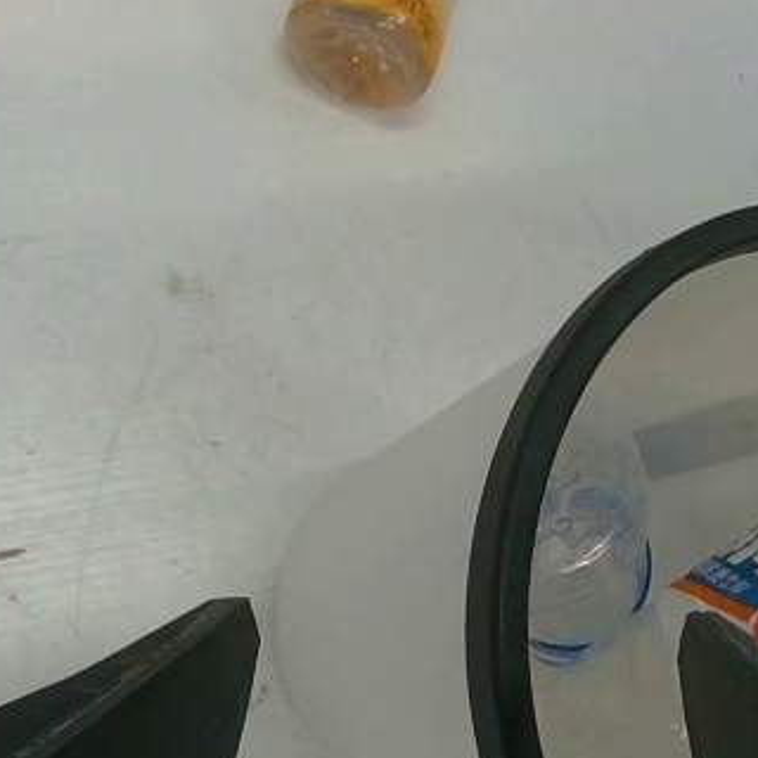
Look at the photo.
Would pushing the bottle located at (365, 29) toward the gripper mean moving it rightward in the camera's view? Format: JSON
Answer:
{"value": "yes"}
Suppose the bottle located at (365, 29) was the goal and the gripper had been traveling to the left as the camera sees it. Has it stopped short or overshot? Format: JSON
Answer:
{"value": "stopped short"}
